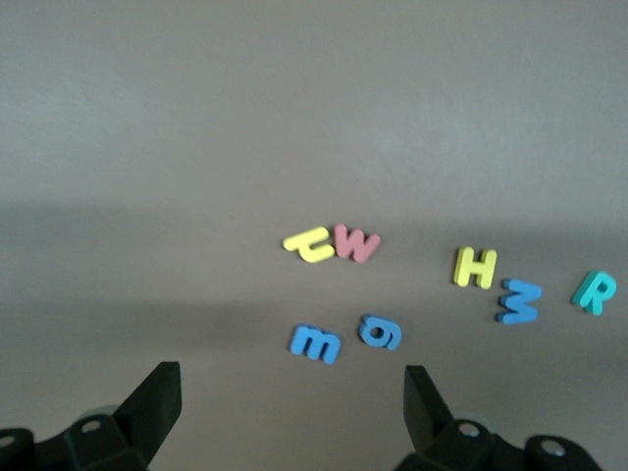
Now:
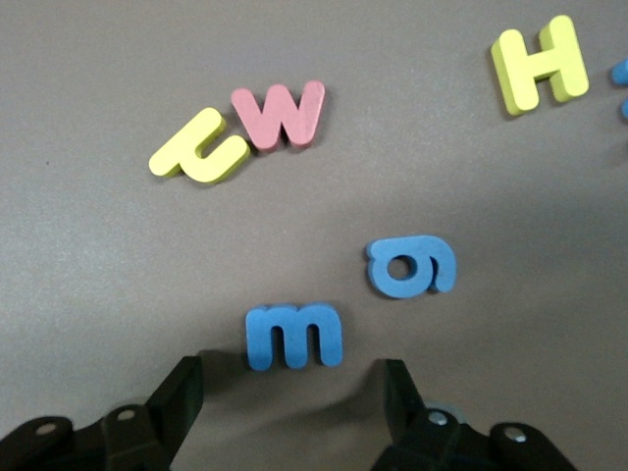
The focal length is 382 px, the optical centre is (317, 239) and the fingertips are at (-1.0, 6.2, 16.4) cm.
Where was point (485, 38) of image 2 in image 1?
[458, 244]
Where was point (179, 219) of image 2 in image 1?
[286, 271]
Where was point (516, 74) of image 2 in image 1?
[464, 267]
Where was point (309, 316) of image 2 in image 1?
[327, 338]
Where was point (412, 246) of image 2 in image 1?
[385, 325]
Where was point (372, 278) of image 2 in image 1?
[361, 331]
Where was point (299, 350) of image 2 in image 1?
[316, 351]
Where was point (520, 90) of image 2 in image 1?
[462, 275]
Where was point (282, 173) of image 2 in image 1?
[343, 268]
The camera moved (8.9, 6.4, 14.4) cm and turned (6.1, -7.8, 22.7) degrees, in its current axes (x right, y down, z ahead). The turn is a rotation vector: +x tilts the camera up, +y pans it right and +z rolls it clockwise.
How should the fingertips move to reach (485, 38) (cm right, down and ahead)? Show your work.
In image 1: (458, 244)
Lens distortion: small
Corrected for the turn = (458, 244) rotated by (-6.1, 7.8, -22.7) degrees = (518, 216)
Disparity in y = 216 - 38 = 178 px
Pixels from centre = 216 - 239 = -23 px
Depth = (focal length × move down - pixels from centre × move ahead) / disparity = (382 × 6.4 - (-23) × 14.4) / 178 = (2444.8 - (-331.2)) / 178 = 2776 / 178 = 15.6 cm
Right of the camera ≈ 7.0 cm
Down from the camera ≈ -8.3 cm
From the fingertips = (right, down, depth) - fingertips = (7.0, -8.3, 15.6) - (-1.0, 6.2, 16.4) = (8.0, -14.5, -0.8) cm
Between the fingers? no
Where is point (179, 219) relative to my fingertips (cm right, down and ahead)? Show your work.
In image 1: (286, 271)
Lens distortion: small
Corrected for the turn = (286, 271) rotated by (-6.1, 7.8, -22.7) degrees = (360, 311)
Disparity in x = 360 - 179 = 181 px
Pixels from centre = 360 - 317 = 43 px
Depth = (focal length × move right - pixels from centre × move ahead) / disparity = (382 × 8.9 - 43 × 14.4) / 181 = (3399.8 - 619.2) / 181 = 2780.6 / 181 = 15.4 cm
Right of the camera = (x - centre x) × depth / focal length = (179 - 317) × 15.4 / 382 = -5.6 cm
Down from the camera = (y - centre y) × depth / focal length = (219 - 239) × 15.4 / 382 = -0.8 cm
From the fingertips = (right, down, depth) - fingertips = (-5.6, -0.8, 15.4) - (-1.0, 6.2, 16.4) = (-4.6, -7.0, -1.0) cm
Between the fingers? no
